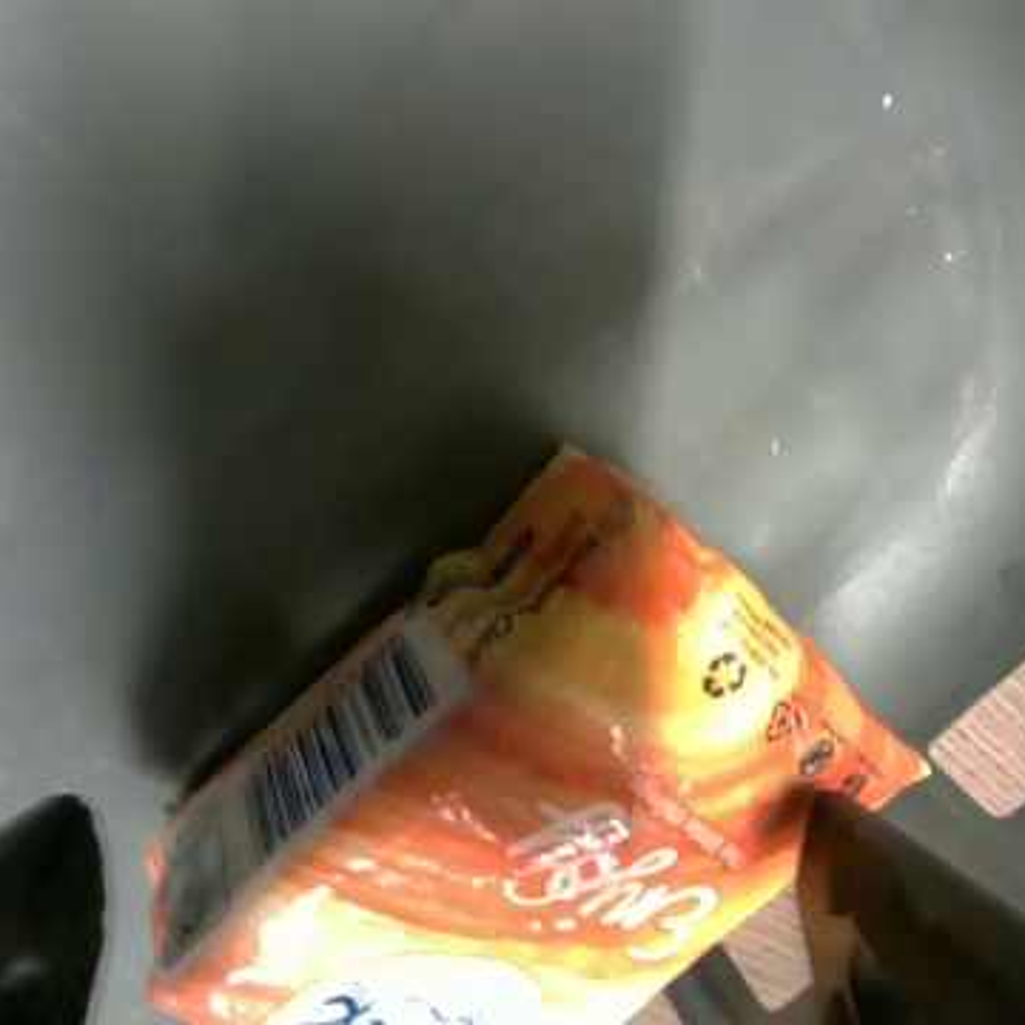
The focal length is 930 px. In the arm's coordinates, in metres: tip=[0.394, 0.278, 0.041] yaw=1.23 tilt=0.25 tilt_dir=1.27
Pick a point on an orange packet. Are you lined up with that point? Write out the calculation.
Orange packet: pixel (496, 829)
Going straight down, the gripper lands at: (442, 842)
Offset right in the image ≈ 0.003 m
Offset up in the image ≈ 0.010 m
Image right, in the arm's axes = (cos(yaw), sin(yaw)) = (cos(1.23), sin(1.23)) = (0.334, 0.942)
Image up, in the arm's axes = (-sin(yaw), cos(yaw)) = (-0.942, 0.334)
Move = offset right · image right + offset up · image up = 0.003 · (0.334, 0.942) + 0.010 · (-0.942, 0.334) = (-0.008, 0.006) m
Goal = tip + move = (0.394, 0.278) + (-0.008, 0.006) = (0.386, 0.284) m
Distance to move = √((-0.008)² + 0.006²) = 0.010 m
Lined up (within 0.02 m)? 0.010 < 0.02, so yes
